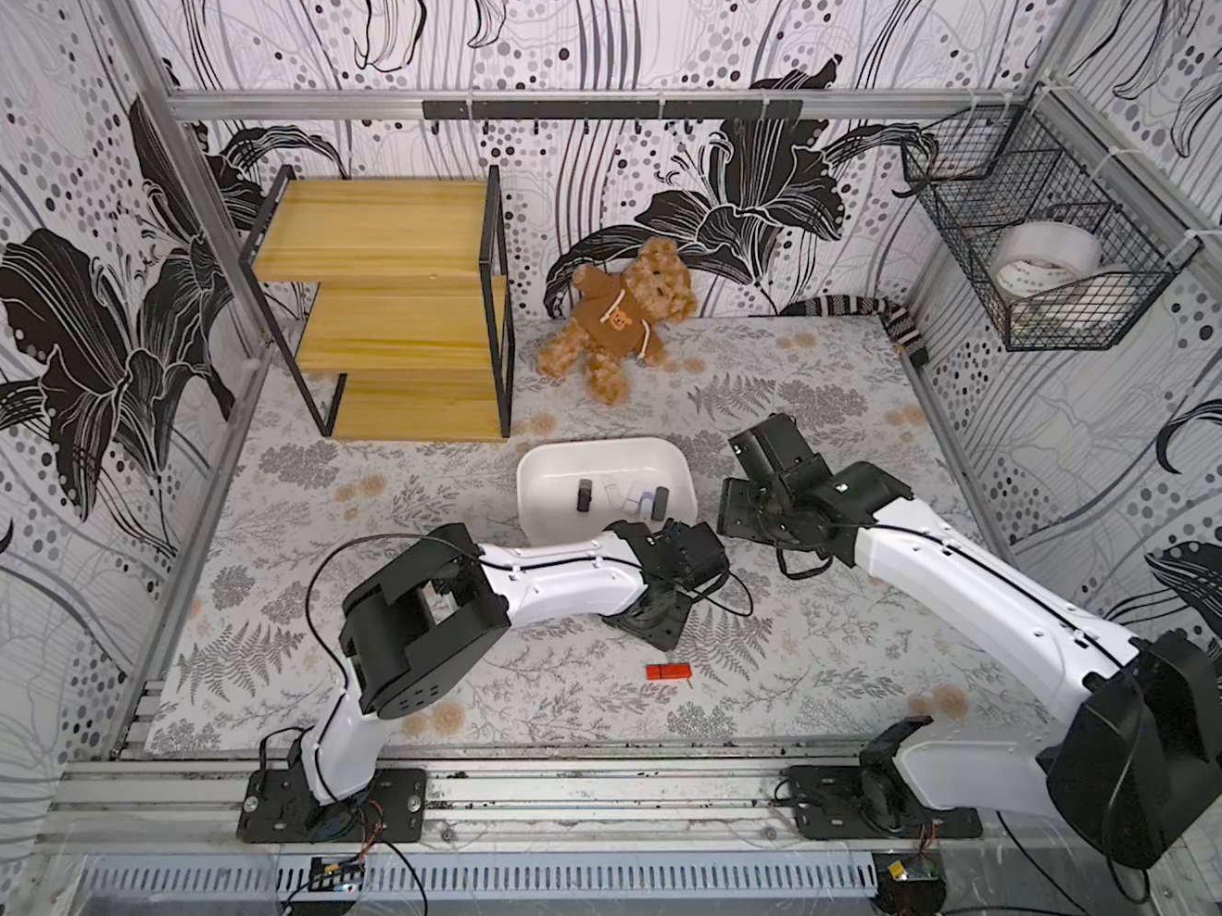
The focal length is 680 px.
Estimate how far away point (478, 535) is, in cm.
96.7
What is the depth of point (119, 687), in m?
0.887
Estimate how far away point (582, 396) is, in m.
1.136
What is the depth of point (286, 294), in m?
1.228
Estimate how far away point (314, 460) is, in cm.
105.8
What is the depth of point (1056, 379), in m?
0.921
